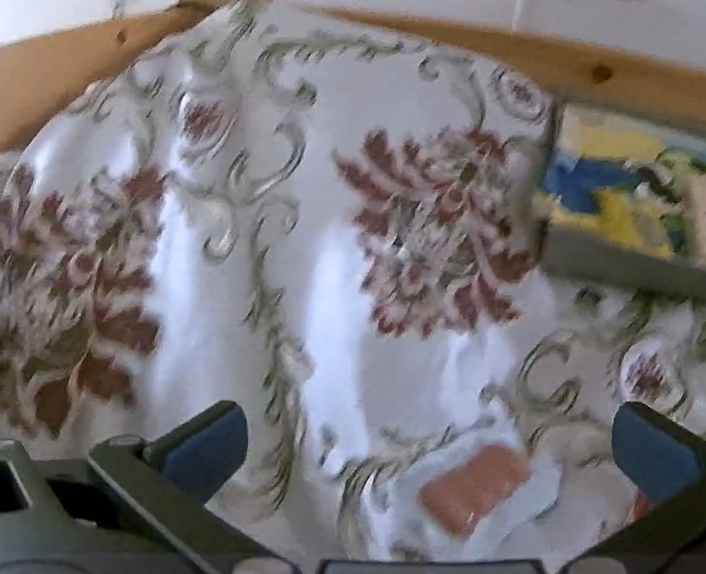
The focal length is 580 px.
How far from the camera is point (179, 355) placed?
290 mm

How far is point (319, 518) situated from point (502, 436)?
0.407ft

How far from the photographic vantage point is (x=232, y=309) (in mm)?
329

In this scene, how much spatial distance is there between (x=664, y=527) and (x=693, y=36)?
64.8 cm

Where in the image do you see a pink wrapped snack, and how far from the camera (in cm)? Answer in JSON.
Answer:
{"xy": [476, 493], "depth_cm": 28.2}

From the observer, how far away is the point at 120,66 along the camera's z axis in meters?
0.484

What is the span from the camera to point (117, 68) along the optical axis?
1.576ft

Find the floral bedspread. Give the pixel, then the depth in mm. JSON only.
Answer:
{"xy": [242, 273], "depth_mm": 340}

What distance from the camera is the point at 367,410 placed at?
0.308 meters

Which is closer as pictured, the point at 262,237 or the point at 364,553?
the point at 364,553

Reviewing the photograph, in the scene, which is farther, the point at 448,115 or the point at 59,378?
the point at 448,115

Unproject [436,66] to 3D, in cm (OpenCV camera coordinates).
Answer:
(6.7, -18.4, 44.9)

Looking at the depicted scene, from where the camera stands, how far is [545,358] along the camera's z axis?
372 mm

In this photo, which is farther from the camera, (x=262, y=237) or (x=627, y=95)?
(x=627, y=95)

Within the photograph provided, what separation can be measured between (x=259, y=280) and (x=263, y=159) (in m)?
0.084

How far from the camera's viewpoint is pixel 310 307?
31.8 centimetres

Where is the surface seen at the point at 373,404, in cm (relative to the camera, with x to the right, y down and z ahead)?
(1.0, 6.5, 31.1)

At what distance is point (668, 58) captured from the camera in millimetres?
539

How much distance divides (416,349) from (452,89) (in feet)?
0.755
